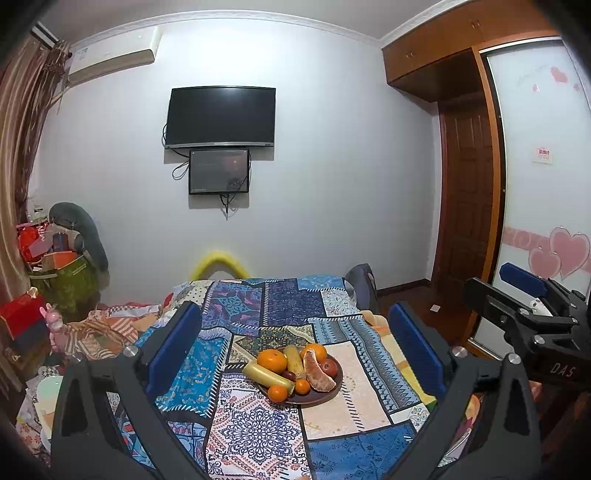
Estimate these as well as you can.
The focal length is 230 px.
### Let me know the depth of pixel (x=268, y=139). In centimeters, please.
Estimated at 138.8 cm.

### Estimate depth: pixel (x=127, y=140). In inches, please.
The depth is 44.7 in.

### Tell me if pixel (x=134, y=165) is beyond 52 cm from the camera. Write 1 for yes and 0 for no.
1

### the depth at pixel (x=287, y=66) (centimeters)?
It's about 136.2 cm away.

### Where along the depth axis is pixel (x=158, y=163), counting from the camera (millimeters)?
It's 1249 mm away.

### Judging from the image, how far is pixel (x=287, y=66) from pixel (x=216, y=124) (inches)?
Just about 28.9 in.

